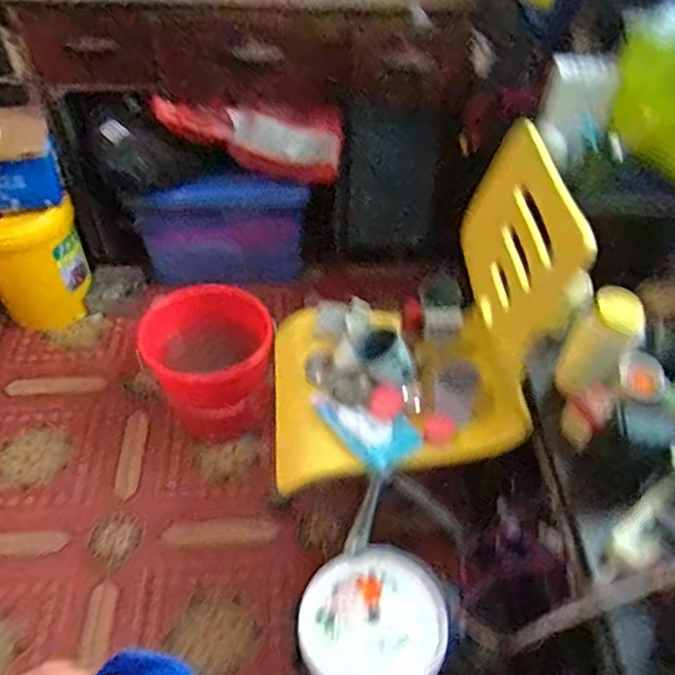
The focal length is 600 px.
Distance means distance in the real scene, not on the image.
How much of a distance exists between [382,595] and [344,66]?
1.494 m

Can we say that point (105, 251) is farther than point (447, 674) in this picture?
Yes

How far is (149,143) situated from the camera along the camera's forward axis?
6.505 feet

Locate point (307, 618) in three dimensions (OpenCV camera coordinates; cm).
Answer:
(-5.1, 48.4, 99.8)

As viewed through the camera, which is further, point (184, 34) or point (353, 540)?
point (184, 34)

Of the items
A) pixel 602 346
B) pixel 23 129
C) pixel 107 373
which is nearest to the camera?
pixel 602 346

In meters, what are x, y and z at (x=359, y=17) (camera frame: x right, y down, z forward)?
(0.065, -0.867, 1.760)

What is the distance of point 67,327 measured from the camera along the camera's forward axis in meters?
2.177

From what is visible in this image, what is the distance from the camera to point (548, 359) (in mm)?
1151

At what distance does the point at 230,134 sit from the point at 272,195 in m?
0.265

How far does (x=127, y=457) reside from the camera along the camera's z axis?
1.704 metres

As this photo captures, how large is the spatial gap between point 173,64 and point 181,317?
2.330 feet

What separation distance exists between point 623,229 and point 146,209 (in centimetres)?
152.1

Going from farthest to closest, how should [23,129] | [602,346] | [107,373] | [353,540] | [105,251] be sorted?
[105,251], [107,373], [23,129], [353,540], [602,346]

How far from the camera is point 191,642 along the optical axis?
4.421 feet

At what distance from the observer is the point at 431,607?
100.6 cm

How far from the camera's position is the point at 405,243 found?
2161mm

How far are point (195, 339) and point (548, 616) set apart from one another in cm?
115.7

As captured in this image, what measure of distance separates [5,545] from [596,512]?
1407 millimetres

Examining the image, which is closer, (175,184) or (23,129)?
(23,129)

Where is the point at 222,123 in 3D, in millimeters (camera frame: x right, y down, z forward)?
(-347, -641, 1948)

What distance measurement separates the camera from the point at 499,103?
1758 millimetres

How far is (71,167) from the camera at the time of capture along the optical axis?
6.480ft
